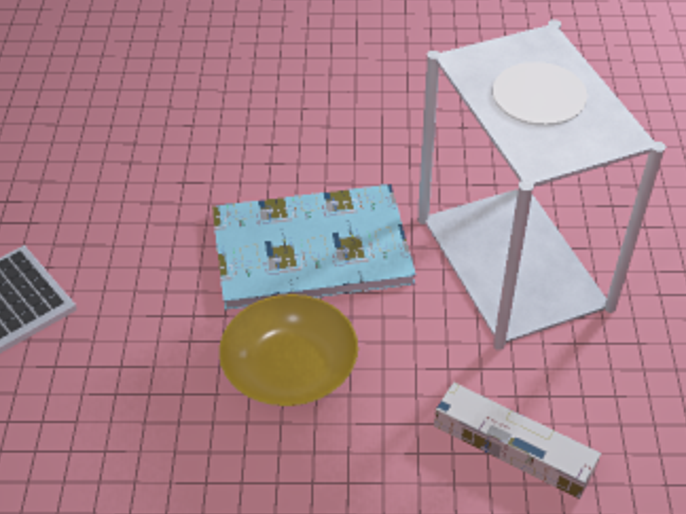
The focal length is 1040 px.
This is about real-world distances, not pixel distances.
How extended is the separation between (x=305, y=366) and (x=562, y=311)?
32.7 cm

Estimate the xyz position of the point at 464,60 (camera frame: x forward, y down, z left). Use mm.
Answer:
(1192, -222, -139)

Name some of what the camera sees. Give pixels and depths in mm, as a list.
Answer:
- box (517,441): 1126 mm
- bowl (289,350): 1256 mm
- coaster (538,94): 1146 mm

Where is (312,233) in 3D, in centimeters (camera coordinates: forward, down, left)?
(136.4, -3.0, 3.9)

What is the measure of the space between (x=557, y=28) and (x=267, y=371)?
529 millimetres

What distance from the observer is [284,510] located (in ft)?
3.662

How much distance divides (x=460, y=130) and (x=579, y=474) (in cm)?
60.2

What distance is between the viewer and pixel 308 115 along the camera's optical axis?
154.7 cm

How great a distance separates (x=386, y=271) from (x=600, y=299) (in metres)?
0.272

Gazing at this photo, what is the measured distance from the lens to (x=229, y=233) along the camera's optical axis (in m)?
1.366

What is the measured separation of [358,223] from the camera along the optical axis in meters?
1.376

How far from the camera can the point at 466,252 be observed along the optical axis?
1354 millimetres

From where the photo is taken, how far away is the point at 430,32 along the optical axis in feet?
5.496

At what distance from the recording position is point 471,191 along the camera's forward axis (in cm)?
143.8

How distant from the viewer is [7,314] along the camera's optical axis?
128.4cm
